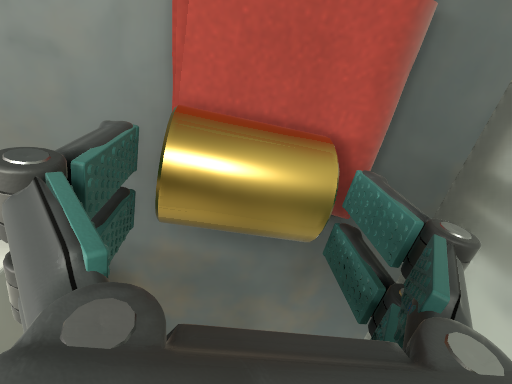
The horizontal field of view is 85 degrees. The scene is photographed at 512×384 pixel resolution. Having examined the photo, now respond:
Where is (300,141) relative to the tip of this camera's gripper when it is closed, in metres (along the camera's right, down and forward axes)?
(0.027, -0.030, 0.004)

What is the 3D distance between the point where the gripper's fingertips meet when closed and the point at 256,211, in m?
0.007

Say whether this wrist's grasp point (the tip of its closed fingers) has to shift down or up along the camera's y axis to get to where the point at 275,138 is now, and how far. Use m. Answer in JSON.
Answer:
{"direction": "up", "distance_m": 0.030}

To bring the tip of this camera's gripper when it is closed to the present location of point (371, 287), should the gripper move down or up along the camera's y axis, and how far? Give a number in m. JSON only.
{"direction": "down", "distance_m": 0.031}

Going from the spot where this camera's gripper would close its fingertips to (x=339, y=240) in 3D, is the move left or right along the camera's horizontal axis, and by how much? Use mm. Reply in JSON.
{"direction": "right", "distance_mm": 47}

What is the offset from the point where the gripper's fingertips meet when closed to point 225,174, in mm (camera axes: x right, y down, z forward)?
(-8, -13, -10)

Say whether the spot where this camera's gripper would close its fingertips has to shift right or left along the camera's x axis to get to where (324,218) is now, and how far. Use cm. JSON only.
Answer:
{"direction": "right", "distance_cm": 3.8}

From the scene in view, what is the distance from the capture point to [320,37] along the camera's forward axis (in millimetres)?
147

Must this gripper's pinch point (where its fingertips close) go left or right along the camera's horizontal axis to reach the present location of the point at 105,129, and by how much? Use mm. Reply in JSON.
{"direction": "left", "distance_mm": 48}

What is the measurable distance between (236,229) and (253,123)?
52mm

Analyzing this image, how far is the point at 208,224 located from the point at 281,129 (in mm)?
58

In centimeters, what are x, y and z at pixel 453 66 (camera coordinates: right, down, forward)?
(11.7, -7.4, 16.5)

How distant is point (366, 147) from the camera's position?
0.164m

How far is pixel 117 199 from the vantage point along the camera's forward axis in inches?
4.56

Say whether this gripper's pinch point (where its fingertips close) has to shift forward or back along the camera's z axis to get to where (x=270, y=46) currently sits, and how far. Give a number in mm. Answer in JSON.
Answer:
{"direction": "forward", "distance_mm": 18}

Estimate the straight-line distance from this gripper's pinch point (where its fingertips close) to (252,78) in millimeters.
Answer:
72

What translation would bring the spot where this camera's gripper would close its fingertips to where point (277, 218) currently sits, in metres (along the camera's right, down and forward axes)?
(0.015, 0.007, 0.001)

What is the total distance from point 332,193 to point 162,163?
7.6 centimetres

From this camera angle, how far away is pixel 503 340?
192mm

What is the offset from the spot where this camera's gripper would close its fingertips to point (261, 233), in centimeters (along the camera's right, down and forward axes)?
(0.8, 1.5, 1.1)
